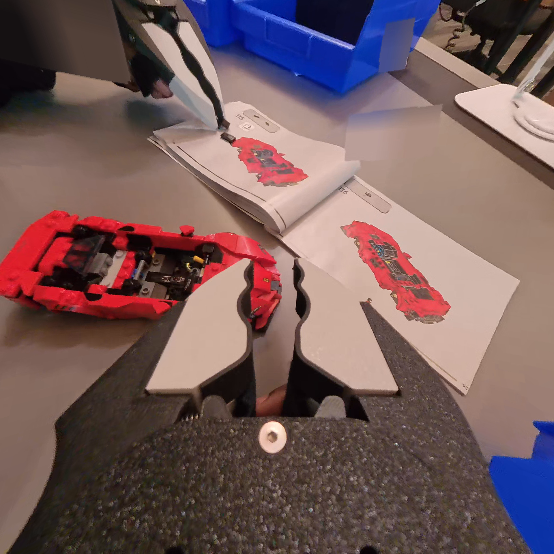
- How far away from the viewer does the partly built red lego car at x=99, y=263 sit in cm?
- 15.9 cm
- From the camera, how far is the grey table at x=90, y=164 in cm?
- 23.1 cm
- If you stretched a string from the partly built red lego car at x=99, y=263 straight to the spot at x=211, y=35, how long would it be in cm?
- 40.5 cm
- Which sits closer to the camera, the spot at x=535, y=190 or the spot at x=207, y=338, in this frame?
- The spot at x=207, y=338
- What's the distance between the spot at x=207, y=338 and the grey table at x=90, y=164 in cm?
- 26.0 cm
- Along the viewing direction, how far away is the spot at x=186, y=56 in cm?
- 24.1 cm
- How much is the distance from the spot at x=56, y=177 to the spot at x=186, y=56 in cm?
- 17.8 cm
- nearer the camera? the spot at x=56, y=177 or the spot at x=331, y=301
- The spot at x=331, y=301
